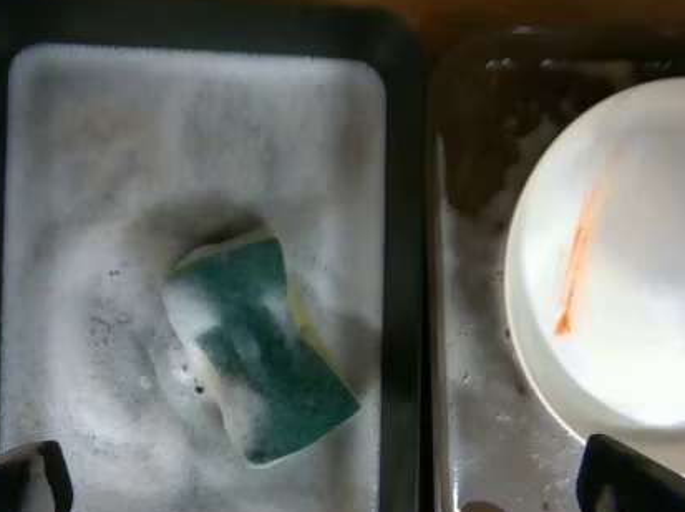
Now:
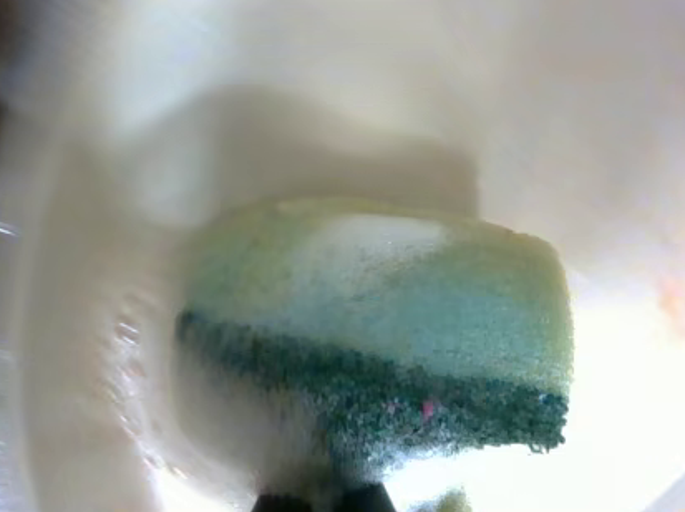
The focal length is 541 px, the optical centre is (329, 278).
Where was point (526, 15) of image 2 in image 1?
[651, 131]
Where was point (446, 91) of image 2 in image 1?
[627, 152]
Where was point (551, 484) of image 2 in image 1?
[683, 329]
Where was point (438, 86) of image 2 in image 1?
[624, 150]
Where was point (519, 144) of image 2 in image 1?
[653, 172]
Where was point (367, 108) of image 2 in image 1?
[602, 154]
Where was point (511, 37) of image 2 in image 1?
[647, 137]
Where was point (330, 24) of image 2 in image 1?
[593, 129]
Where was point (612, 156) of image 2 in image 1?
out of view
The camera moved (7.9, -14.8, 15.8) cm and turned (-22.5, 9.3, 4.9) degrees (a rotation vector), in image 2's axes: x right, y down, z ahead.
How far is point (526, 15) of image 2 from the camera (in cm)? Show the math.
In image 1: (651, 131)
Lens distortion: small
Corrected for the turn = (651, 131) rotated by (22.5, -9.3, -4.9) degrees = (571, -143)
Disparity in y = -143 - 15 = -158 px
Pixels from centre = -143 - 278 = -421 px
Depth = (focal length * move down - pixels from centre * move ahead) / disparity = (541 * (-14.8) - (-421) * 15.8) / (-158) = (-8006.8 - (-6651.8)) / (-158) = -1355 / (-158) = 8.6 cm
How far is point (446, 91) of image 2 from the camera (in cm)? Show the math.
In image 1: (627, 152)
Lens distortion: small
Corrected for the turn = (627, 152) rotated by (22.5, -9.3, -4.9) degrees = (543, -114)
Disparity in y = -114 - 91 = -205 px
Pixels from centre = -114 - 278 = -392 px
Depth = (focal length * move down - pixels from centre * move ahead) / disparity = (541 * (-14.8) - (-392) * 15.8) / (-205) = (-8006.8 - (-6193.6)) / (-205) = -1813.2 / (-205) = 8.8 cm
